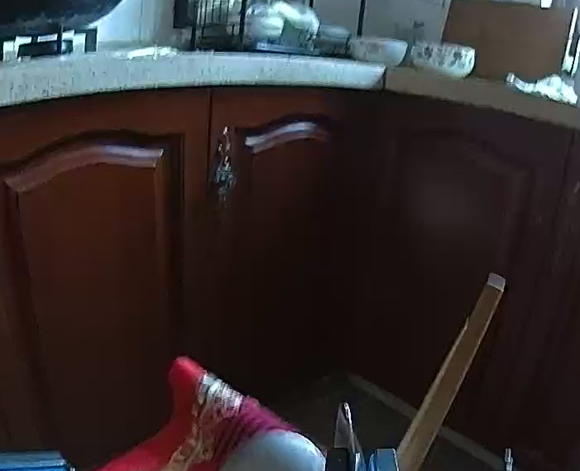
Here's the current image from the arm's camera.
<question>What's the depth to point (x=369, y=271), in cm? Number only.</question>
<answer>110.5</answer>
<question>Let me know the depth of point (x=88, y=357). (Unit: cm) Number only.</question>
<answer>73.2</answer>
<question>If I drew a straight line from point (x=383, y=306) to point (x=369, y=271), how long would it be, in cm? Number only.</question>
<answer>8.3</answer>
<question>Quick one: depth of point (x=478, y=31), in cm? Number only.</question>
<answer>134.2</answer>
